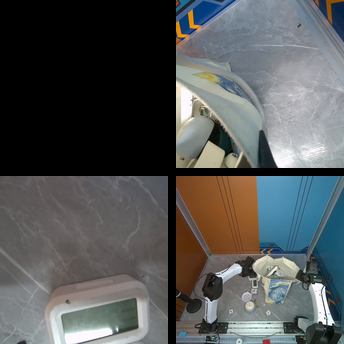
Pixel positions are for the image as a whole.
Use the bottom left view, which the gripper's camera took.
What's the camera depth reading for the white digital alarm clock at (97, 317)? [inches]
~4.7 inches.

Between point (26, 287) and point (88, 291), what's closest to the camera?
Point (88, 291).

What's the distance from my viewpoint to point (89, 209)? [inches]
~5.5 inches.

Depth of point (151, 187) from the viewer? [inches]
~5.6 inches.

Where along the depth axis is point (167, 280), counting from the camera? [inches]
~6.0 inches.

